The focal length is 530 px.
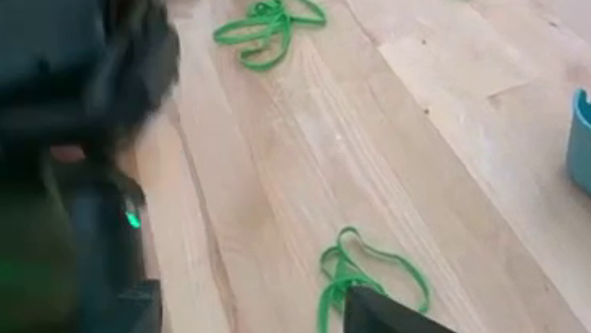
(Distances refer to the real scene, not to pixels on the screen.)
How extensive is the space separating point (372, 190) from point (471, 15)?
0.684 ft

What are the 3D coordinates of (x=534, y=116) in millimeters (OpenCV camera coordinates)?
(173, -35, 425)

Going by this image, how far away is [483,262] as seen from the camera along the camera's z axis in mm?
354

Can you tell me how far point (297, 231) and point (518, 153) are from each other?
0.165m

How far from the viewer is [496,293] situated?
0.339 m

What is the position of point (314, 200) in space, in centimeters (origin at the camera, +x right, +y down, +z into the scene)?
(1.3, 2.6, 40.0)

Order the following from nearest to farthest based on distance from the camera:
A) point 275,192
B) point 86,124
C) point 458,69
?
point 86,124, point 275,192, point 458,69

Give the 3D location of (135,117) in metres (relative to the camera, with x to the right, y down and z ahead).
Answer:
(-0.047, -0.014, 0.152)

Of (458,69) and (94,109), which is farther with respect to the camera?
(458,69)

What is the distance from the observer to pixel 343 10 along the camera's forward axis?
1.769ft

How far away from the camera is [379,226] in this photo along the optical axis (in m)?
0.379

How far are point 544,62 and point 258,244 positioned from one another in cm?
27.0

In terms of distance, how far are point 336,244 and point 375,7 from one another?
26.6cm

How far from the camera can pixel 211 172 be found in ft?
1.407

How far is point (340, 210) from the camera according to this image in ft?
1.283

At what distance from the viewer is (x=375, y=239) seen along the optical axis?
14.68 inches

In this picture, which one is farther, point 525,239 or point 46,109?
point 525,239

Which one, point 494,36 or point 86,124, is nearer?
point 86,124

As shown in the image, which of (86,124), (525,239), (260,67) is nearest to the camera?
(86,124)

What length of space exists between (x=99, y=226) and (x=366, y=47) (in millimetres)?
385

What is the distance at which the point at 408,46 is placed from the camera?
1.617 ft

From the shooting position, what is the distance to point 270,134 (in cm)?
44.8

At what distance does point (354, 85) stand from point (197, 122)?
13.9 centimetres
